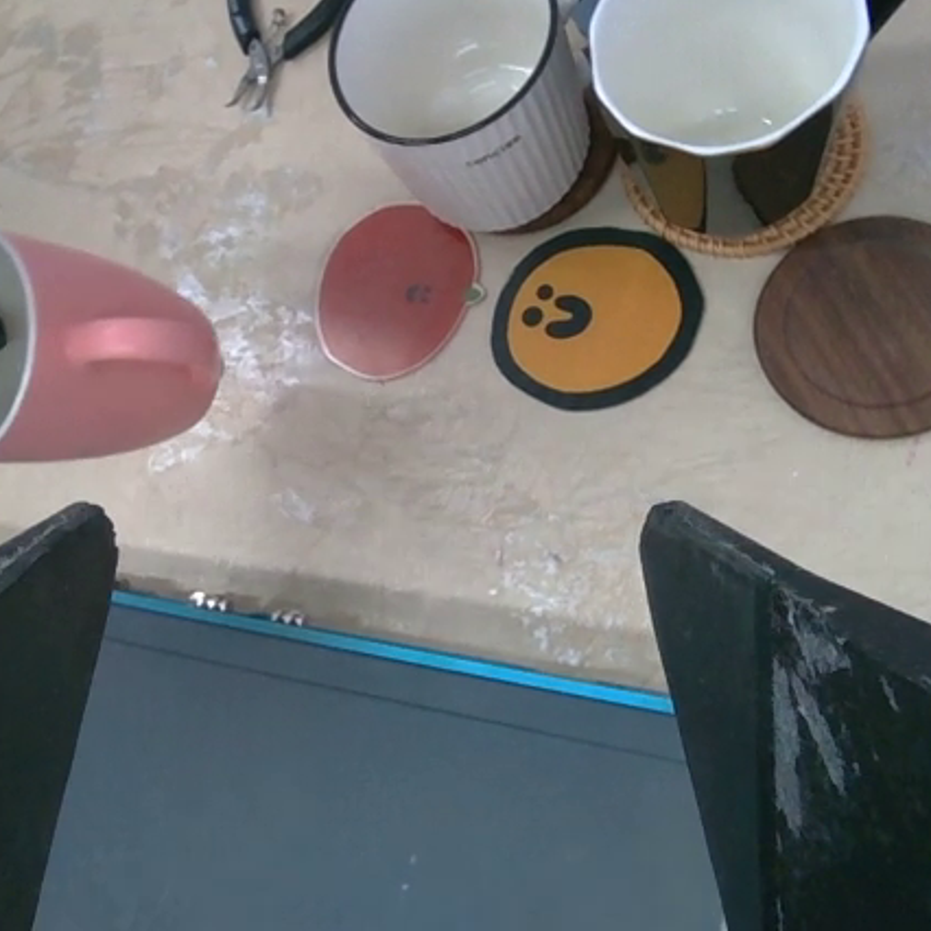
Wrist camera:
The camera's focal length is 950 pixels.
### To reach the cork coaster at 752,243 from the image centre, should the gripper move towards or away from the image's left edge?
away from

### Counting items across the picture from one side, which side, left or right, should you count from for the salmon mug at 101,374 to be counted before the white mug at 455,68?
left

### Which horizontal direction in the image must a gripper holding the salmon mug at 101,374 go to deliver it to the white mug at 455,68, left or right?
right

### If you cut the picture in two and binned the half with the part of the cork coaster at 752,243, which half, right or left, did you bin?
right

